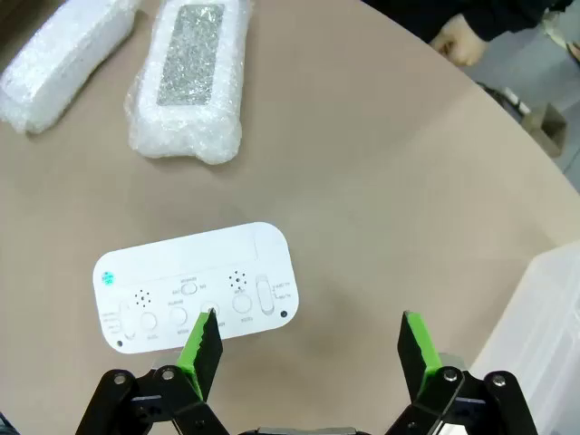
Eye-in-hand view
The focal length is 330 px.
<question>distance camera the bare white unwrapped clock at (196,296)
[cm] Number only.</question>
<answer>19.5</answer>
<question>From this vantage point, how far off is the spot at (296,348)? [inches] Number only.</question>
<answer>9.5</answer>
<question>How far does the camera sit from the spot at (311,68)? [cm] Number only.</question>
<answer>28.4</answer>
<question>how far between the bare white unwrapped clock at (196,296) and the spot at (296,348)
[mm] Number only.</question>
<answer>93</answer>
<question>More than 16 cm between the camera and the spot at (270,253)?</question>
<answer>yes</answer>
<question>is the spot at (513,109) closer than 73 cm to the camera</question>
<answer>no</answer>
